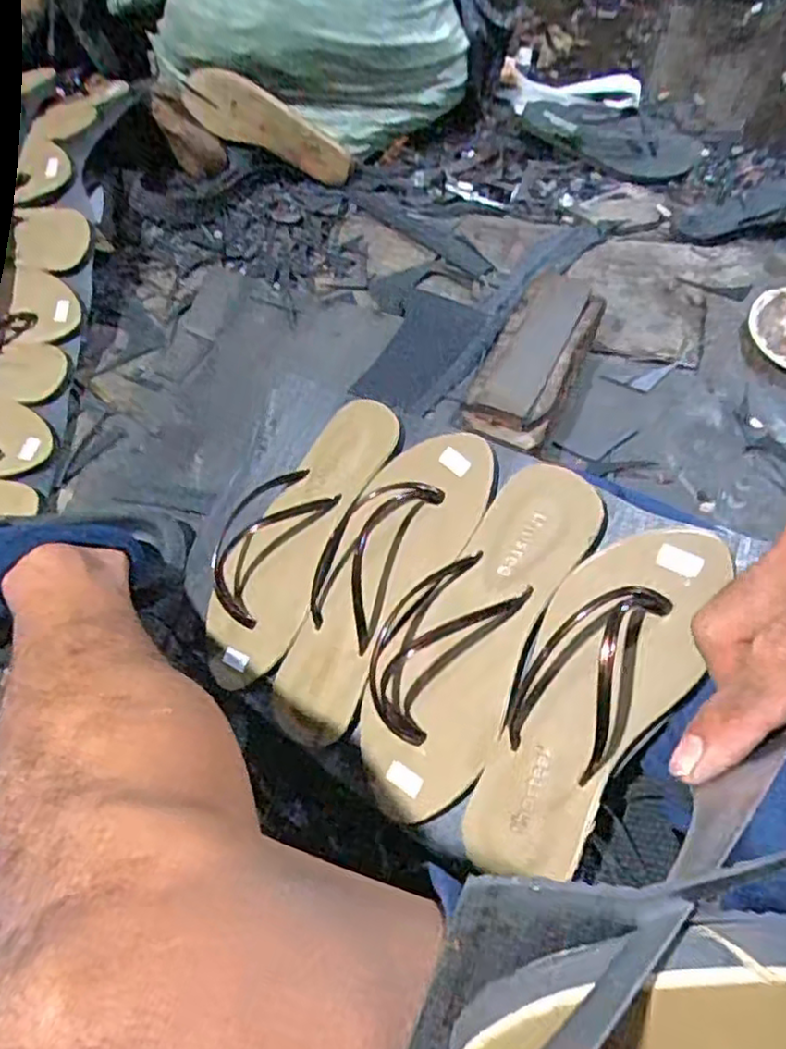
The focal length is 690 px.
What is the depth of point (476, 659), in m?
0.432
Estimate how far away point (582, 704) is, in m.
0.400
